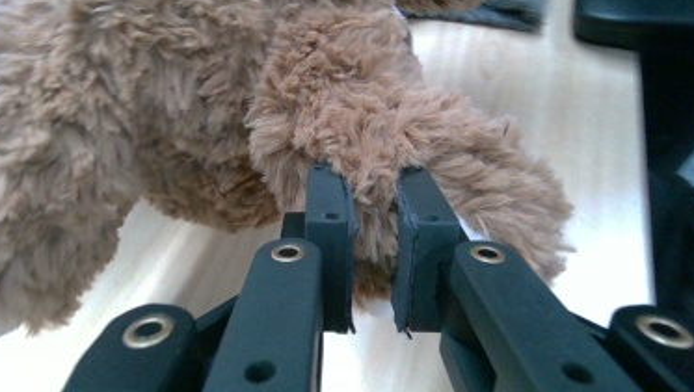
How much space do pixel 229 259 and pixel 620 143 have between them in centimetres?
25.7

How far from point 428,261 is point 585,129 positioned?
0.242 meters

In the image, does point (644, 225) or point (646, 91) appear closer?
point (644, 225)

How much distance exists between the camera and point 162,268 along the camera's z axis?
22.8 cm

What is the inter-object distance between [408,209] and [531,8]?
1.024ft

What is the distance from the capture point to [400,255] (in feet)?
0.303

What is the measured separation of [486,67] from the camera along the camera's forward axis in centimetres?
30.9

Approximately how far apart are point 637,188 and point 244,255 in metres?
0.237

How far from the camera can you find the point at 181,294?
0.718ft

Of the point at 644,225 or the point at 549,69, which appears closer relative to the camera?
the point at 644,225

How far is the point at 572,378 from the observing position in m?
0.053

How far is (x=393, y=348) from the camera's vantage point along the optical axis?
20.0 centimetres

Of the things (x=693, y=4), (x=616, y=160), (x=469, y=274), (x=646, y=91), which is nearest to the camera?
(x=469, y=274)

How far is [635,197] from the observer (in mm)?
241

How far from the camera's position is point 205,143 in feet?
0.414

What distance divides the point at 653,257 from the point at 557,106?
0.115 meters

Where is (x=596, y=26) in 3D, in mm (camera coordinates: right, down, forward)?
(186, -127, 304)

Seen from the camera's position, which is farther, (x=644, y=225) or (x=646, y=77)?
(x=646, y=77)

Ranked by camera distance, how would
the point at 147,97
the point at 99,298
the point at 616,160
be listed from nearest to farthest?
the point at 147,97, the point at 99,298, the point at 616,160

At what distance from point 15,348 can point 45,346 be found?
1.6 centimetres

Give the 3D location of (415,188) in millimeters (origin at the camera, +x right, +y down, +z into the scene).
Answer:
(16, -2, 94)

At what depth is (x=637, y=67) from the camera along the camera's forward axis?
0.989 ft

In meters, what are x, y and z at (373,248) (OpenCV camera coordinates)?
(0.006, 0.012, 0.096)
